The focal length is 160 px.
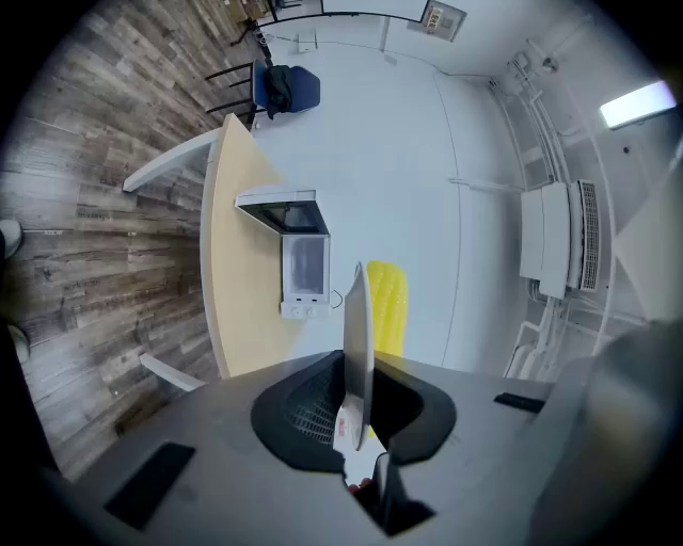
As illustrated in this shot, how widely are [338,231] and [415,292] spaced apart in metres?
0.809

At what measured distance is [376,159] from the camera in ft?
3.809

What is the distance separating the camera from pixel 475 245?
1233 millimetres

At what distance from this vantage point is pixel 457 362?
1370 millimetres

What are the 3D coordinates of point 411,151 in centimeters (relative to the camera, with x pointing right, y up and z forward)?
(58.6, 103.6, 114.4)

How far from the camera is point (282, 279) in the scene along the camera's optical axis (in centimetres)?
75.3

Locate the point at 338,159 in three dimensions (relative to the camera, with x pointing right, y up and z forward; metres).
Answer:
(-0.038, 0.924, 1.168)

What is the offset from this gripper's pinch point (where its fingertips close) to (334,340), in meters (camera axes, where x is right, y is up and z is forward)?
(-0.085, -0.542, 1.208)

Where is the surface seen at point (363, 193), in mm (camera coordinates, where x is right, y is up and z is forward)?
(157, 620, 1197)

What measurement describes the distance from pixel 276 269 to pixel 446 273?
1325mm

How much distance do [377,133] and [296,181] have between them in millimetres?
824

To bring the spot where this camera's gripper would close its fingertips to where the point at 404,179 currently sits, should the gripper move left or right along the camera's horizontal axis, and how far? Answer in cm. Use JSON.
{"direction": "right", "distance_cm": 49.8}

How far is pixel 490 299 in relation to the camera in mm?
1291

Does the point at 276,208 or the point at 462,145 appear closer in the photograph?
the point at 276,208

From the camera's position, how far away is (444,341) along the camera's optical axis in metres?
1.338

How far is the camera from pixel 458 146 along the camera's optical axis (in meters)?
1.118

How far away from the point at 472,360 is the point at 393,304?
2111mm

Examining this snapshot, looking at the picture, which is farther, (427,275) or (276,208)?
(427,275)

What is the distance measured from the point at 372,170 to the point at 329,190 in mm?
397

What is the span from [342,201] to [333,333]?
1.089 meters

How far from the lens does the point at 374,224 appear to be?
122.3 centimetres

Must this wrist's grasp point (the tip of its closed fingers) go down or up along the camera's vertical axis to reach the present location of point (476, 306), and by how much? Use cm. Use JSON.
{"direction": "down", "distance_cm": 29.1}

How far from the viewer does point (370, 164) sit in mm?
1168

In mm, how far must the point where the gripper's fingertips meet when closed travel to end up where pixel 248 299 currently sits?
493

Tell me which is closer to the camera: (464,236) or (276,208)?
(276,208)
